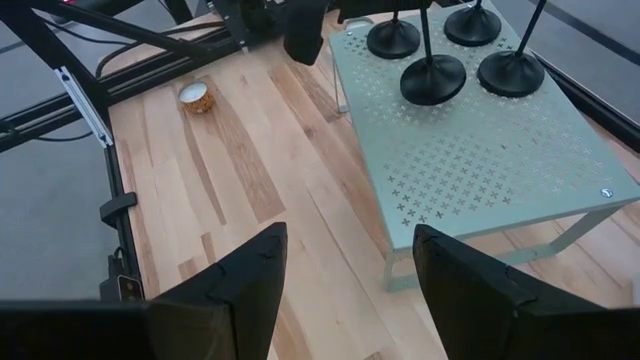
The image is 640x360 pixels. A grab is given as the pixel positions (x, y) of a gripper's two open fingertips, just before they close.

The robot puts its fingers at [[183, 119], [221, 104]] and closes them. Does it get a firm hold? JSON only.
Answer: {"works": false, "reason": "slips"}

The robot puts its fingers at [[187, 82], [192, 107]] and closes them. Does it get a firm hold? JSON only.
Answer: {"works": false, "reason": "finger_hits_object"}

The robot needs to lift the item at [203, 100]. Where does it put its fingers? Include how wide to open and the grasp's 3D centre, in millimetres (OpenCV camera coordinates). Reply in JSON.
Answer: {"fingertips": [[180, 111], [215, 92]], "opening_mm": 77, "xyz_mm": [-238, -156, 629]}

